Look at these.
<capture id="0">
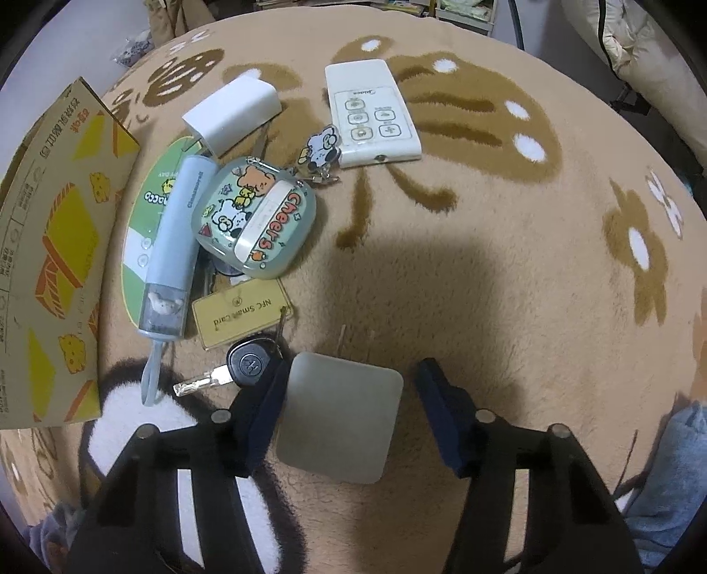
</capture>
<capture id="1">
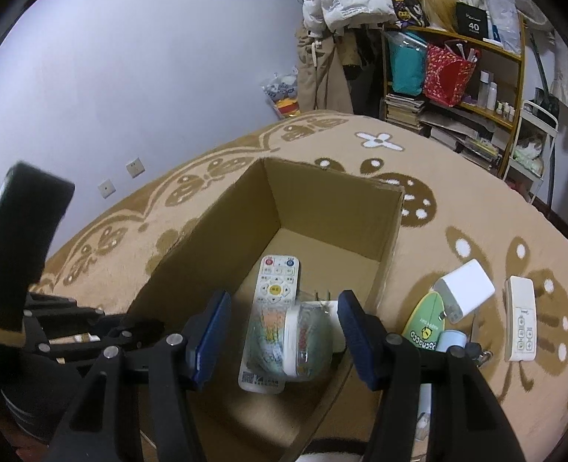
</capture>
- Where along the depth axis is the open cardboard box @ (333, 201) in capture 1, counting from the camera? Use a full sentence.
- The camera is separated from the open cardboard box @ (333, 201) in capture 1 by 21.3cm.
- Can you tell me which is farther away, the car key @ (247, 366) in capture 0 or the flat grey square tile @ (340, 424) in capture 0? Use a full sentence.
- Between the car key @ (247, 366) in capture 0 and the flat grey square tile @ (340, 424) in capture 0, the object deeper in the scene is the car key.
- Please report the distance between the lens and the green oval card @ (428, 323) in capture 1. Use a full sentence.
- From where the picture was taken, the green oval card @ (428, 323) in capture 1 is about 17.8cm away.
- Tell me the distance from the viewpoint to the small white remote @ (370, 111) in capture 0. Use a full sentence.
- Looking through the camera, the small white remote @ (370, 111) in capture 0 is about 14.0cm away.
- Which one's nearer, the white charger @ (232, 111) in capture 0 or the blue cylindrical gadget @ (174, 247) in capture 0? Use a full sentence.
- Weighing the white charger @ (232, 111) in capture 0 against the blue cylindrical gadget @ (174, 247) in capture 0 for camera distance, the nearer is the blue cylindrical gadget.
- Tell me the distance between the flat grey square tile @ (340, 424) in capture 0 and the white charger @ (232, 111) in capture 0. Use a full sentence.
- The actual distance between the flat grey square tile @ (340, 424) in capture 0 and the white charger @ (232, 111) in capture 0 is close to 19.1cm.
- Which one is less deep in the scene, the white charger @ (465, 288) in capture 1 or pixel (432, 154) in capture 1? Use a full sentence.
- Of pixel (432, 154) in capture 1 and the white charger @ (465, 288) in capture 1, the one nearer the lens is the white charger @ (465, 288) in capture 1.
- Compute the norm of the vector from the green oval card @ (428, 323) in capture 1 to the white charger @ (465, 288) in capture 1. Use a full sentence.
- The actual distance between the green oval card @ (428, 323) in capture 1 and the white charger @ (465, 288) in capture 1 is close to 5.5cm.
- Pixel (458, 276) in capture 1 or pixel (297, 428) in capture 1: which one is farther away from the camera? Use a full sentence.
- When pixel (458, 276) in capture 1 and pixel (297, 428) in capture 1 are compared by camera distance, the farther is pixel (458, 276) in capture 1.
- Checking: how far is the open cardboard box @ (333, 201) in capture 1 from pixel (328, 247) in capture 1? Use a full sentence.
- The Euclidean distance from the open cardboard box @ (333, 201) in capture 1 to pixel (328, 247) in capture 1 measures 6.9cm.
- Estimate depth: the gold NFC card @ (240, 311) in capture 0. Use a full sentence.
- In camera coordinates, the gold NFC card @ (240, 311) in capture 0 has a depth of 12.6cm.
